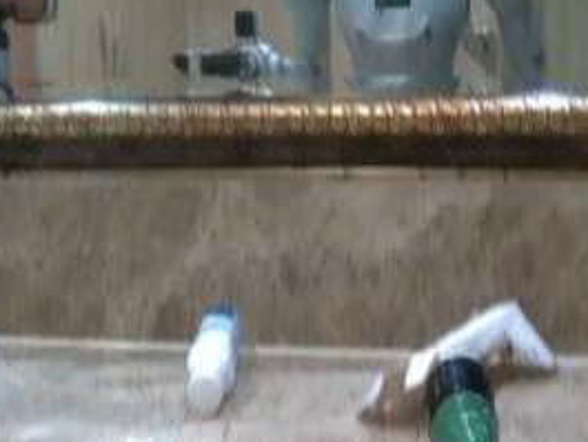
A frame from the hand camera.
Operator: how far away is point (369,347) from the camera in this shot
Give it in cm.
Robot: about 67.9 cm
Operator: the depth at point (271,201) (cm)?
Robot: about 69.8 cm
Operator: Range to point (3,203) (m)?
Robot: about 0.782 m
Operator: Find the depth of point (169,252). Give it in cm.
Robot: about 73.4 cm
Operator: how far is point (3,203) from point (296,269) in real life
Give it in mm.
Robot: about 300 mm
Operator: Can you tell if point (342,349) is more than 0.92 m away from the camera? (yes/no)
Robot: no
